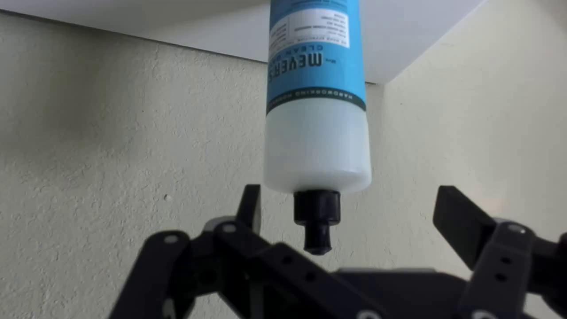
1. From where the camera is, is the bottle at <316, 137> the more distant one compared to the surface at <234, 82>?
No.
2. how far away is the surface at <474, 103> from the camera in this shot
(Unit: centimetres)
Approximately 46.6 cm.
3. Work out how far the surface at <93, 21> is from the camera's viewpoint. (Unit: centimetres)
Approximately 31.4 cm.
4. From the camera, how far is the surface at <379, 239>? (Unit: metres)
Approximately 0.363 m.
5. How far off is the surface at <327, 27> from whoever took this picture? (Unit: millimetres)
Approximately 190 mm.
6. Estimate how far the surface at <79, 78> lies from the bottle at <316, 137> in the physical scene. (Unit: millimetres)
Approximately 273 mm.
